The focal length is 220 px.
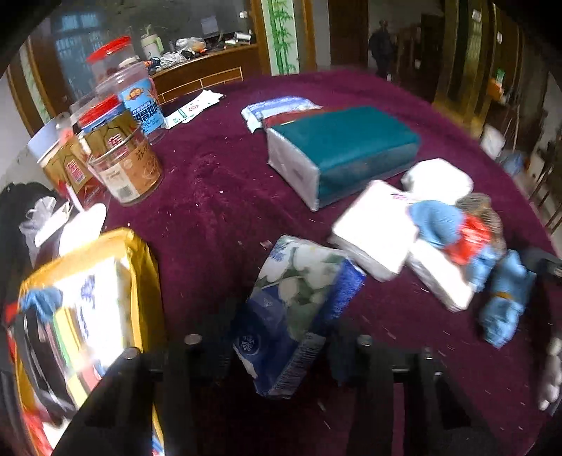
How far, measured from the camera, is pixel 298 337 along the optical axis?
0.09m

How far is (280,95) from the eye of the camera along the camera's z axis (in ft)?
1.22

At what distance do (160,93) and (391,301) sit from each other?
3.826 feet

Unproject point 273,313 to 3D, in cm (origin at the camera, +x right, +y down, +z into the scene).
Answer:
(-0.2, 3.6, 10.7)

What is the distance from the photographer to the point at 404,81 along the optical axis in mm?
1957

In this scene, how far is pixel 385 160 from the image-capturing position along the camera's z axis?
17.2 centimetres

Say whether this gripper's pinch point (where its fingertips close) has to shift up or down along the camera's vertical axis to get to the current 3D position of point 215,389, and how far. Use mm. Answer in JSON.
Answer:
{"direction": "down", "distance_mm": 63}

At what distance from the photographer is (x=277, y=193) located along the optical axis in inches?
8.17

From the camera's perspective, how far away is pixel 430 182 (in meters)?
0.16

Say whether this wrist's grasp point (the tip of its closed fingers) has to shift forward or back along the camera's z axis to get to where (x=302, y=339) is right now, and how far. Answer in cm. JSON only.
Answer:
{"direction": "back", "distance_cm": 4.1}

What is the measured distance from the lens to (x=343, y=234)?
5.85 inches

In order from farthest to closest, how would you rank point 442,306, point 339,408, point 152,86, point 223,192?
point 152,86 → point 223,192 → point 442,306 → point 339,408

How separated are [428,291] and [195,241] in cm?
20.3

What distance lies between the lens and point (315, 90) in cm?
38.0

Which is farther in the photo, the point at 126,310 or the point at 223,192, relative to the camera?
the point at 223,192

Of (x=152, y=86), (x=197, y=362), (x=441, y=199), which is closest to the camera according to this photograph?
(x=197, y=362)

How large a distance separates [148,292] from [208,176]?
151 millimetres

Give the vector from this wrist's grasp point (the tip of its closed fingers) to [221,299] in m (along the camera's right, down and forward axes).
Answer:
(-0.041, 0.008, 0.022)

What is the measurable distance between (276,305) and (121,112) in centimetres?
25.2

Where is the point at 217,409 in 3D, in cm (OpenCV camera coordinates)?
(-3.9, 11.1, 10.7)

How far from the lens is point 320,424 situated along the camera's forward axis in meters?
0.10

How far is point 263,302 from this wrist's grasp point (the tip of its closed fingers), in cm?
1.8

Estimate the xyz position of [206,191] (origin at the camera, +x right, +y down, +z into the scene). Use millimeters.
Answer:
(-77, -55, 220)

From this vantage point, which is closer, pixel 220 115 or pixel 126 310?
pixel 126 310

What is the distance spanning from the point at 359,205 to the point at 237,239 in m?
0.10

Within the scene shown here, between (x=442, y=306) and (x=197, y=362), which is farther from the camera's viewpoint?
(x=442, y=306)

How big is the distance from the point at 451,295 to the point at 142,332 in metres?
0.21
